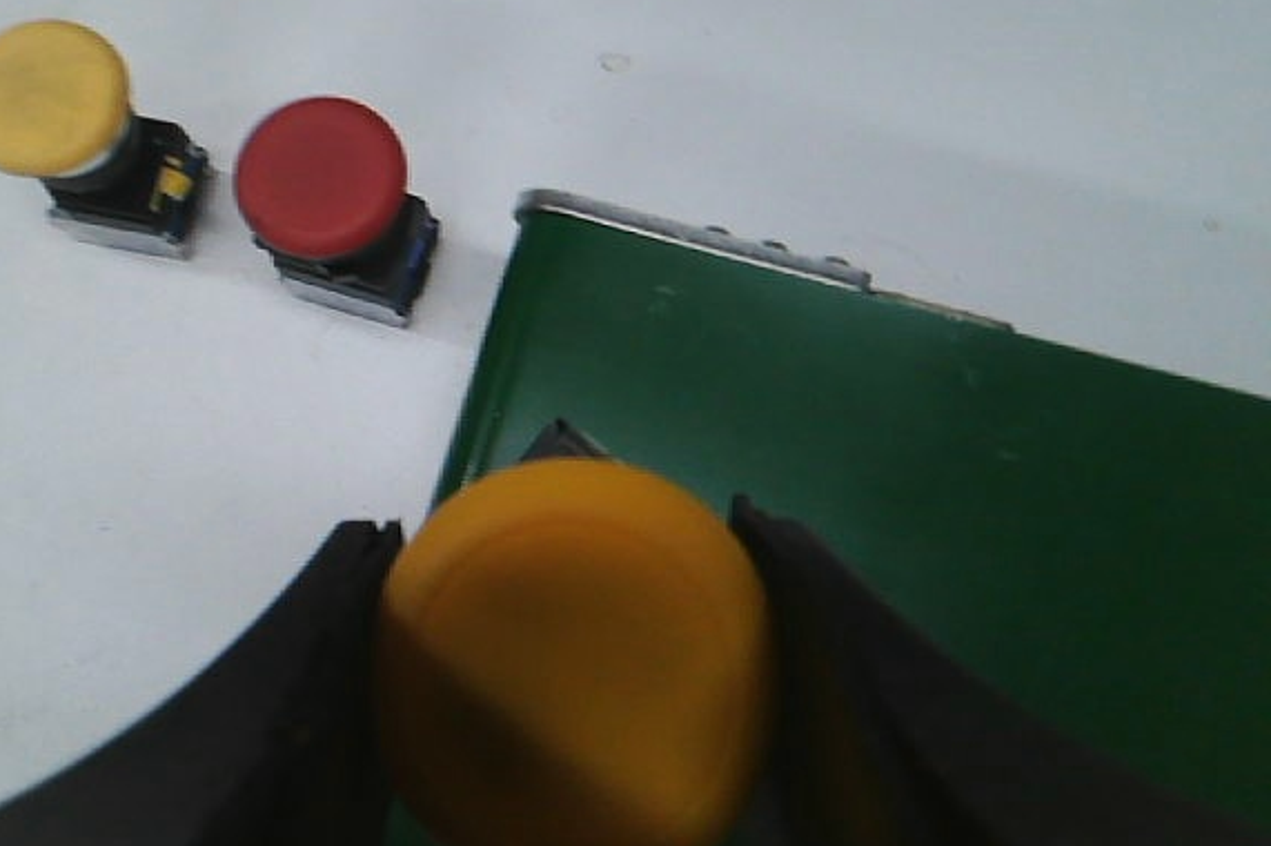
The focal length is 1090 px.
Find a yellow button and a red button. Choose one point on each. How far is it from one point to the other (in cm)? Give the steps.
Yellow button: at (41, 103), depth ≈ 24.3 cm
Red button: at (323, 163), depth ≈ 24.0 cm
Difference in the image plane ≈ 6.4 cm
Depth difference = 24.3 - 24.0 = 0.3 cm
Distance = sqrt(difference in the image plane^2 + depth difference^2) = sqrt(6.4^2 + 0.3^2) = 6.4 cm
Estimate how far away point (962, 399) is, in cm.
23.6
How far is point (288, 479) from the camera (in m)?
0.298
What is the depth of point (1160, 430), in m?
0.235
